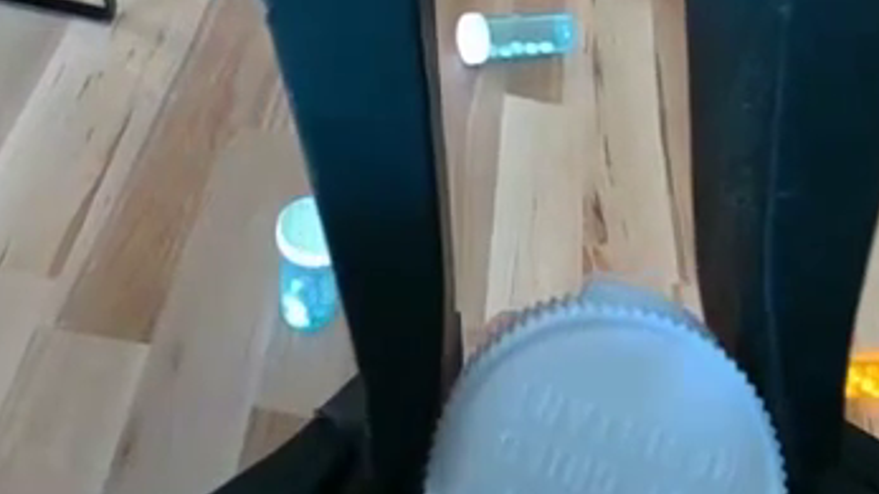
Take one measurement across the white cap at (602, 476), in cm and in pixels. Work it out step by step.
True span ≈ 2.8 cm
Opposite edges: (429, 476), (784, 476)
Span in the image = 784 - 429 = 355 px
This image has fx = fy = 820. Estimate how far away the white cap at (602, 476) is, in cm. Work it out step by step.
Depth = focal length * true span / span in the image = 820 * 2.8 / 355 = 6.5 cm
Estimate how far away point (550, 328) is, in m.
0.07
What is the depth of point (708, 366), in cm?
6.6
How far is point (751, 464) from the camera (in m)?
0.07
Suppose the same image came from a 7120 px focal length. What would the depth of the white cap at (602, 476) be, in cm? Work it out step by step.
Depth = focal length * true span / span in the image = 7120 * 2.8 / 355 = 56.2 cm
